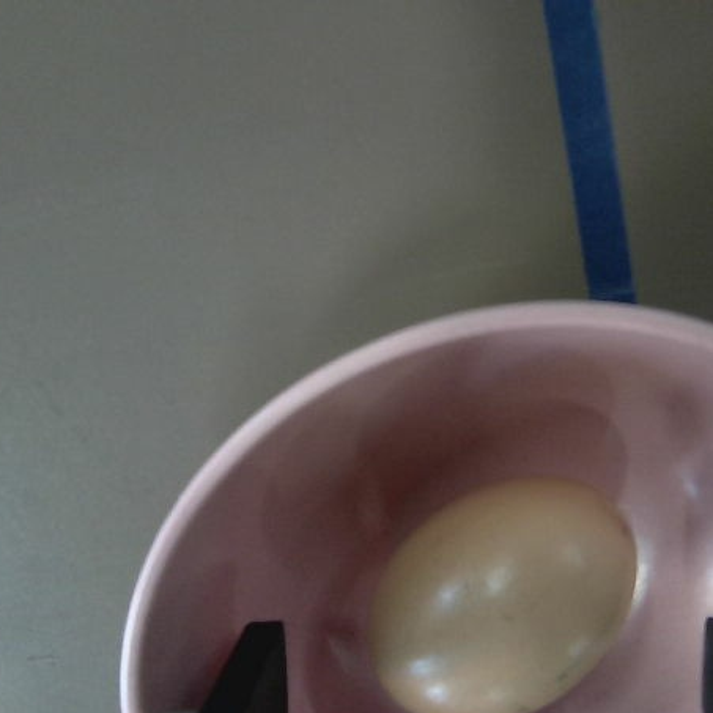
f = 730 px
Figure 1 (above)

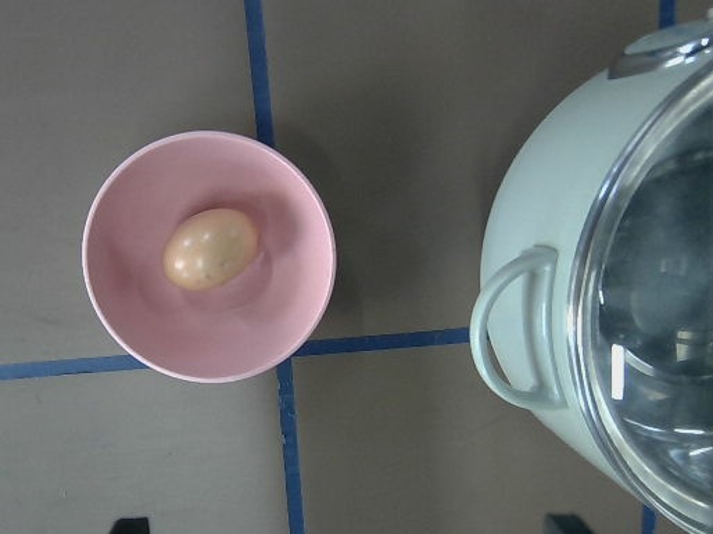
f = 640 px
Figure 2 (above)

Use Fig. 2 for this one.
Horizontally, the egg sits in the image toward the left.
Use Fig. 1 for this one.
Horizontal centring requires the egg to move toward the left.
